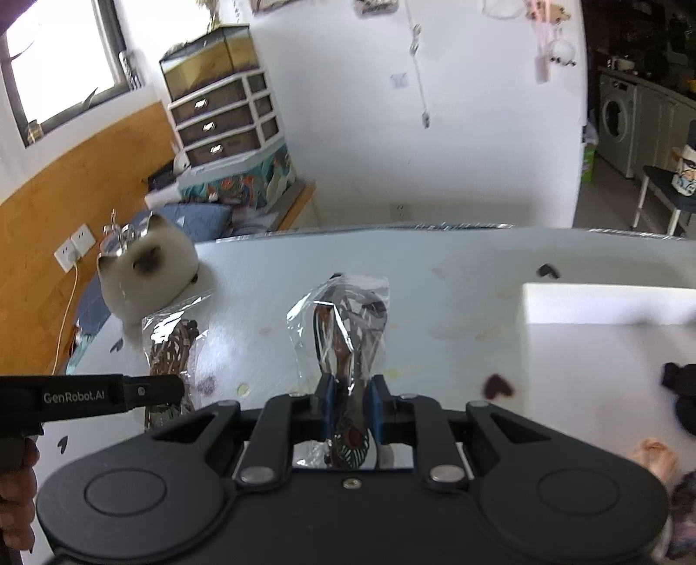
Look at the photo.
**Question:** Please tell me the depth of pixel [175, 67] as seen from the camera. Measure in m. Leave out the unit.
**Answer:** 0.802

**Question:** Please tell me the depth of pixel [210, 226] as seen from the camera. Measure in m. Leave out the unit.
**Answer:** 0.894

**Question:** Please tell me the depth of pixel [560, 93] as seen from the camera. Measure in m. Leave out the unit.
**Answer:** 0.786

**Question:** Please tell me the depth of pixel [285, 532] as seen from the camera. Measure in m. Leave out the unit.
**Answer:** 0.042

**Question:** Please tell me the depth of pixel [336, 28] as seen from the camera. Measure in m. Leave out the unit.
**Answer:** 0.813

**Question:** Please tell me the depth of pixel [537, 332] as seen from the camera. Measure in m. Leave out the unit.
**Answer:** 0.282

